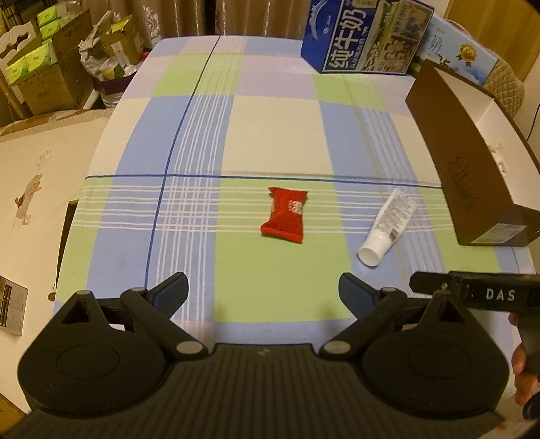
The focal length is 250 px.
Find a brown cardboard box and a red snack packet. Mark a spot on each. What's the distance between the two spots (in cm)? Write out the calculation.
Brown cardboard box: at (456, 127), depth: about 29.6 cm
Red snack packet: at (284, 223), depth: about 27.0 cm
Offset in the image plane: about 32.0 cm
Depth offset = 29.6 - 27.0 = 2.6 cm
Distance = sqrt(offset in the image plane^2 + depth offset^2) = sqrt(32.0^2 + 2.6^2) = 32.1 cm
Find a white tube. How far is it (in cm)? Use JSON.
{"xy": [392, 218], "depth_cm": 29.2}
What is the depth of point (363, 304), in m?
0.106
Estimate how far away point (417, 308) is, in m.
0.078
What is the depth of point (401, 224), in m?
0.291
